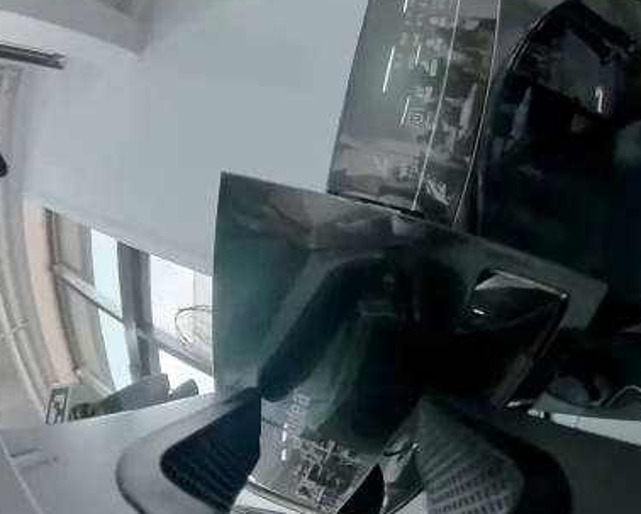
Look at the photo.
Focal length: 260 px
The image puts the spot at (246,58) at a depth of 974 mm.
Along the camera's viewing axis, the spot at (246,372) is 101 mm out.
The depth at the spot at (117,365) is 2363 mm.
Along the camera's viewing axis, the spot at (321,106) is 942 mm out.
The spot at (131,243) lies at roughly 1393 mm from the camera.
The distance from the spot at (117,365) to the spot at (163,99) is 2811 mm.
